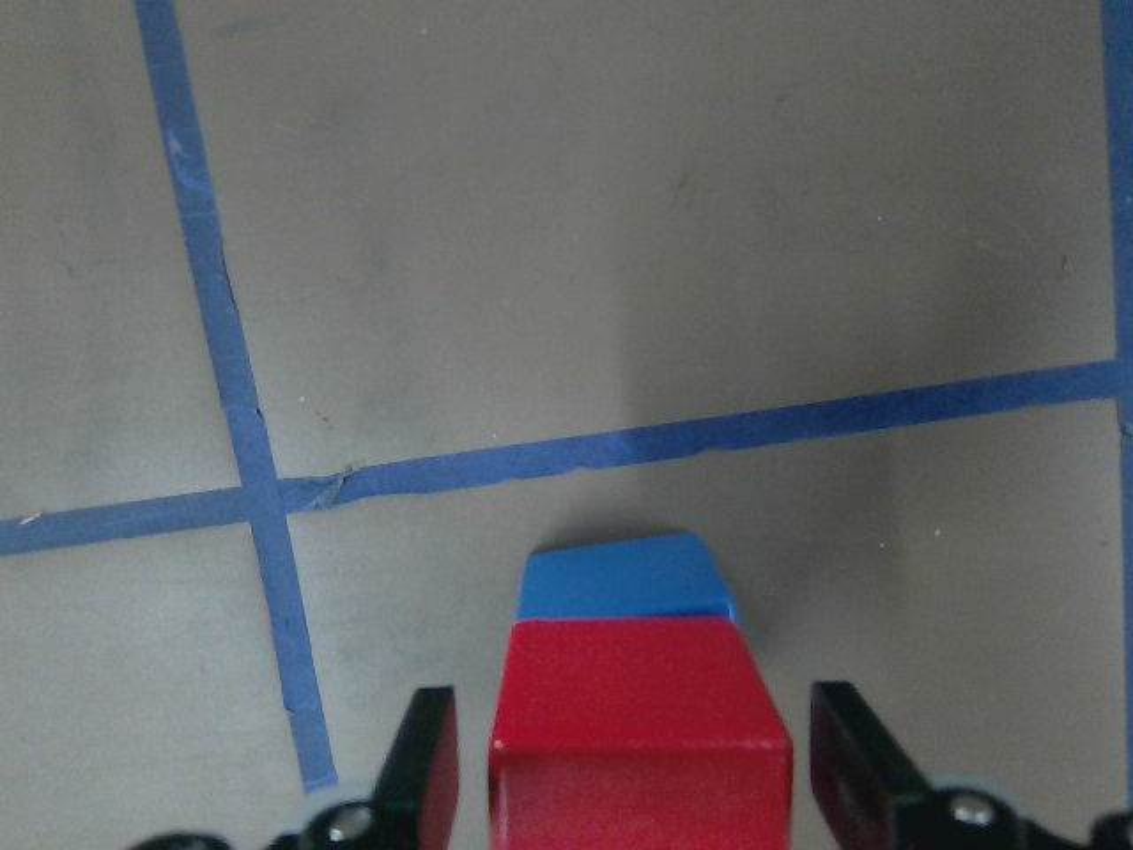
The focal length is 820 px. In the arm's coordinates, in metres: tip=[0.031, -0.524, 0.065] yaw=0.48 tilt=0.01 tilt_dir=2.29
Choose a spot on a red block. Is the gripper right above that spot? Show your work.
Red block: at (639, 735)
Going straight down, the gripper lands at: (630, 721)
Error right in the picture ≈ 0.000 m
Error up in the picture ≈ 0.009 m
Picture right, in the arm's axes = (cos(yaw), sin(yaw)) = (cos(0.48), sin(0.48)) = (0.887, 0.462)
Picture up, in the arm's axes = (-sin(yaw), cos(yaw)) = (-0.462, 0.887)
Move = error right × picture right + error up × picture up = 0.000 × (0.887, 0.462) + 0.009 × (-0.462, 0.887) = (-0.004, 0.008) m
Target = tip + move = (0.031, -0.524) + (-0.004, 0.008) = (0.027, -0.516) m
Distance to move = √((-0.004)² + 0.008²) = 0.009 m
Lined up (within 0.02 m)? 0.009 < 0.02, so yes
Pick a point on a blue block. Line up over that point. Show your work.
Blue block: at (655, 576)
Going straight down, the gripper lands at: (630, 721)
Error right in the picture ≈ 0.009 m
Error up in the picture ≈ 0.017 m
Picture right, in the arm's axes = (cos(yaw), sin(yaw)) = (cos(0.48), sin(0.48)) = (0.887, 0.462)
Picture up, in the arm's axes = (-sin(yaw), cos(yaw)) = (-0.462, 0.887)
Move = error right × picture right + error up × picture up = 0.009 × (0.887, 0.462) + 0.017 × (-0.462, 0.887) = (0.000, 0.019) m
Target = tip + move = (0.031, -0.524) + (0.000, 0.019) = (0.031, -0.505) m
Distance to move = √(0.000² + 0.019²) = 0.019 m
Lined up already (within 0.02 m)? 0.019 < 0.02, so yes
